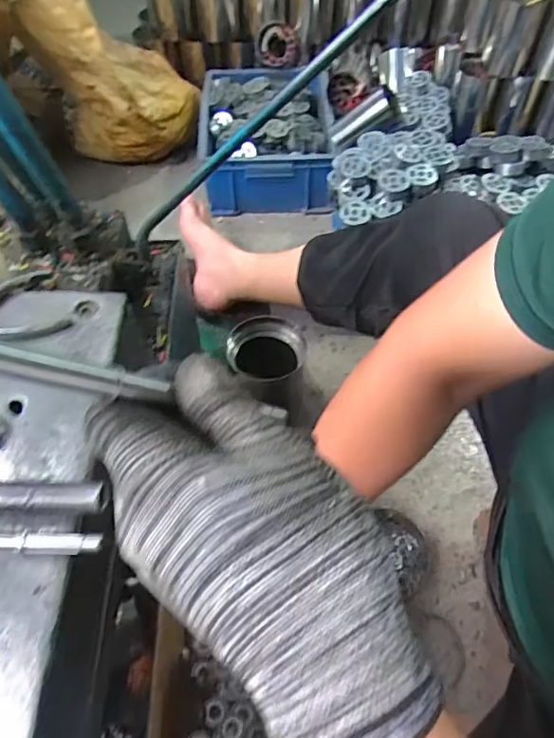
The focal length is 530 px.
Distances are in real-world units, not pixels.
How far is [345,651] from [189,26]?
5.985 feet

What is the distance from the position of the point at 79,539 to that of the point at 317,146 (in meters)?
1.088

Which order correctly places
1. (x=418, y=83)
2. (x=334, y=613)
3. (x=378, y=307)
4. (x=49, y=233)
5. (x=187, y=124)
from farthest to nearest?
(x=187, y=124), (x=418, y=83), (x=378, y=307), (x=49, y=233), (x=334, y=613)

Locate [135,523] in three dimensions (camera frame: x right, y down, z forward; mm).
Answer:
(-49, 53, 183)

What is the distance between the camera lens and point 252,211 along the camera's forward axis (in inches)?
49.45

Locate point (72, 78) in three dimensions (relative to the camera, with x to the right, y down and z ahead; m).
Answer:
(-0.437, -0.622, 1.141)

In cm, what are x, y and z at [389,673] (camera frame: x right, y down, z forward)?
(3.4, 9.2, 16.1)

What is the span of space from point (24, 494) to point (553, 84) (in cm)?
131.0

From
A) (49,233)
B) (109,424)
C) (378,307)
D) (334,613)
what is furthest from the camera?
(378,307)

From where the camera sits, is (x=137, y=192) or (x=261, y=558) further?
(x=137, y=192)

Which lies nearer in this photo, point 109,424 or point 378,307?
point 109,424

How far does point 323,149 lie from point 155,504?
1.150m

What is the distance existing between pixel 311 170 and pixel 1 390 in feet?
3.018

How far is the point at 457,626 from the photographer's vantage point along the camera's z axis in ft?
2.361

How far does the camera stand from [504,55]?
3.770 feet

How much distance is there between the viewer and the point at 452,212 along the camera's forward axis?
659 millimetres

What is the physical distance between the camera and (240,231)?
1223 millimetres

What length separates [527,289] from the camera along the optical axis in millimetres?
322

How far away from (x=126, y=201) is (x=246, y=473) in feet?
3.974

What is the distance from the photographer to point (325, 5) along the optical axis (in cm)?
156.1

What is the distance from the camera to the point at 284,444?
0.188 m

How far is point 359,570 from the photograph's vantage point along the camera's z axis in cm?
17.0

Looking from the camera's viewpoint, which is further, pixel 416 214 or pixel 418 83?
pixel 418 83
